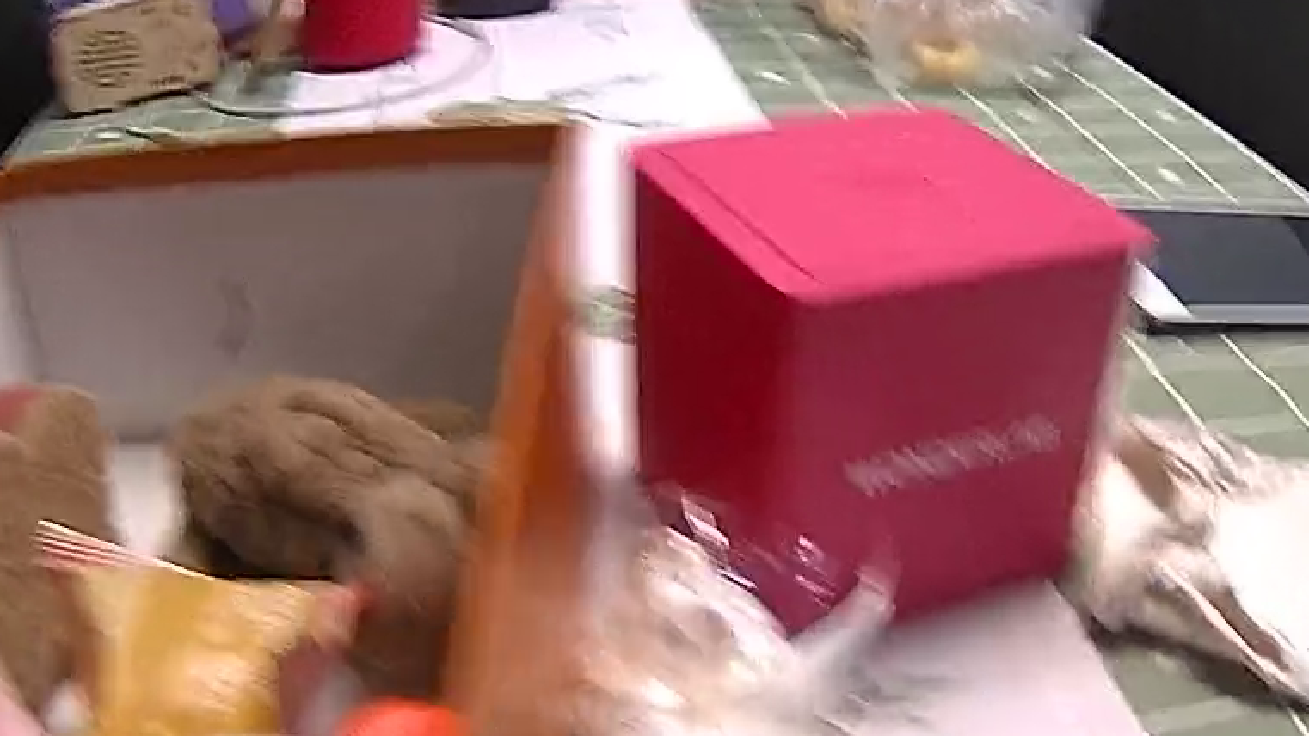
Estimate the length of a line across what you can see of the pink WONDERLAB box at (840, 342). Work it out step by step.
True size ≈ 14.0 cm
Endpoints: (637, 290), (1098, 409)
Size in pixels = √((1098 − 637)² + (409 − 290)²) = 476 px
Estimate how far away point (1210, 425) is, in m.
0.496
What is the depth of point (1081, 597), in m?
0.401
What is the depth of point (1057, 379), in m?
0.359
